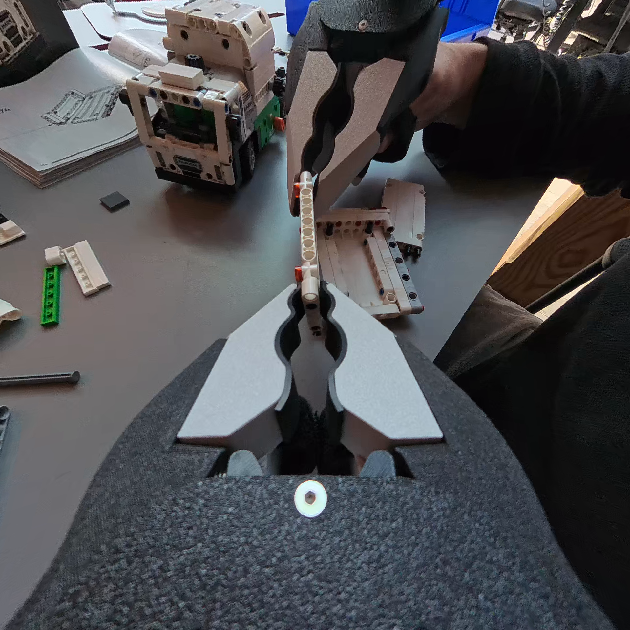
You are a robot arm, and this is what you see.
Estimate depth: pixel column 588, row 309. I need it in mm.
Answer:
about 215 mm
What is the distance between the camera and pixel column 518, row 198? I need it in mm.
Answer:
about 279 mm
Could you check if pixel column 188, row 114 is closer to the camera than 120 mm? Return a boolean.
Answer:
false
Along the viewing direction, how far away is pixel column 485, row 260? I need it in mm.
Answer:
about 229 mm
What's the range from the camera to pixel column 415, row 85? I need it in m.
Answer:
about 0.153 m
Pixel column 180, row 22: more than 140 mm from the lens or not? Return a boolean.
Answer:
true
